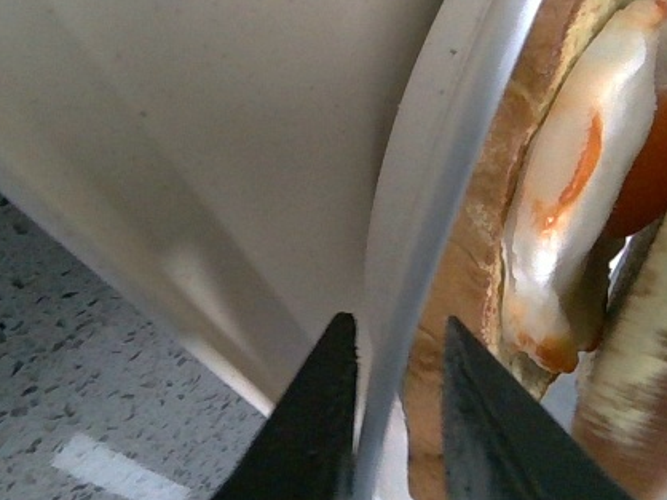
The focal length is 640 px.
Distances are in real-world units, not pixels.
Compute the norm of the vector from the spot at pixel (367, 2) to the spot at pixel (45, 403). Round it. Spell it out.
Nine centimetres
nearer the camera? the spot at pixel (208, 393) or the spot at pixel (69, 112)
The spot at pixel (69, 112)
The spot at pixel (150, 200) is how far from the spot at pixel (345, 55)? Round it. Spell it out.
Five centimetres
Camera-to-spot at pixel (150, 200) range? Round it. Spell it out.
Ten centimetres
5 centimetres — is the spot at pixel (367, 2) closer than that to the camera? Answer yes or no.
No
